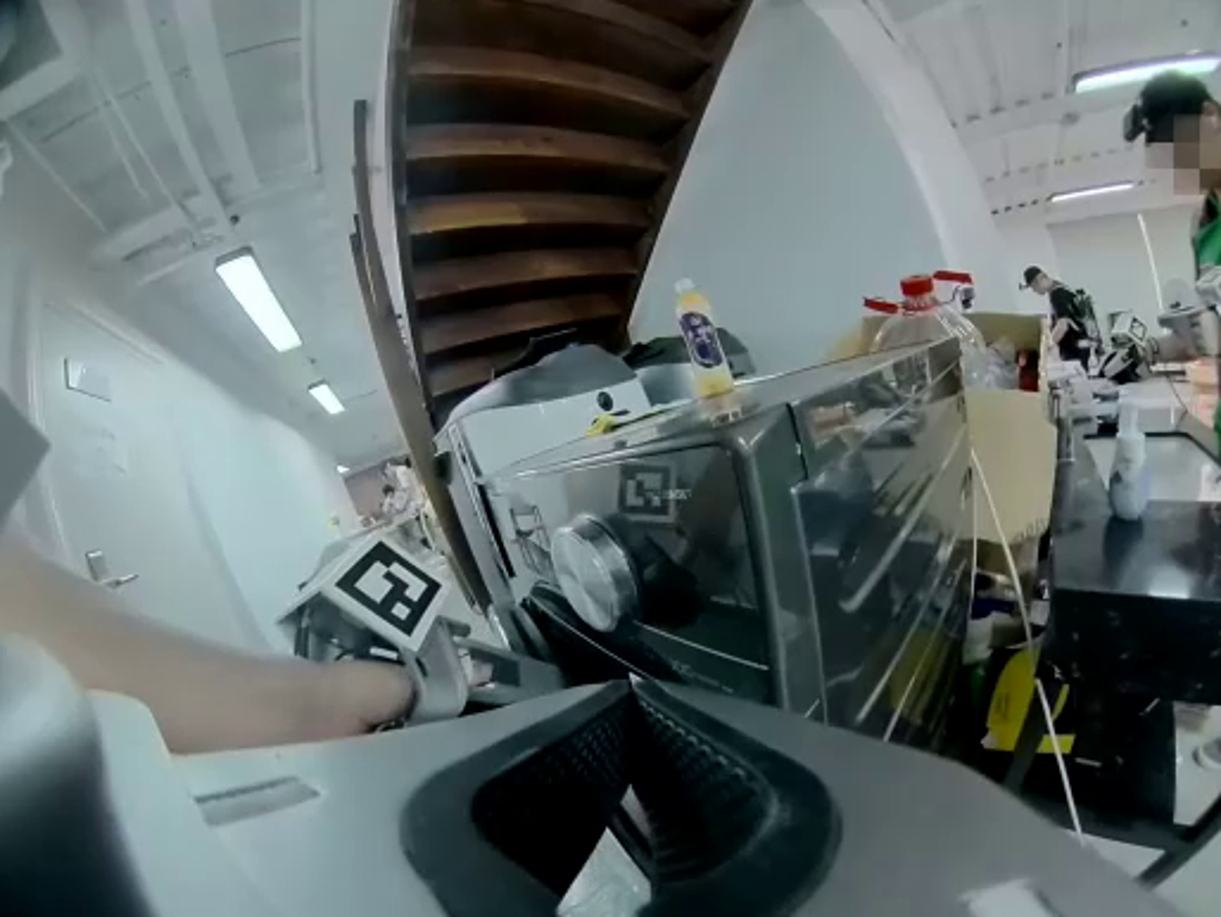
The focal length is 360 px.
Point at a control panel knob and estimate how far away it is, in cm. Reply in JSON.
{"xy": [592, 571], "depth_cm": 17.2}
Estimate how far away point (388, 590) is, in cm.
18.0
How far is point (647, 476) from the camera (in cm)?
14.4
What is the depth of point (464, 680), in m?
0.185
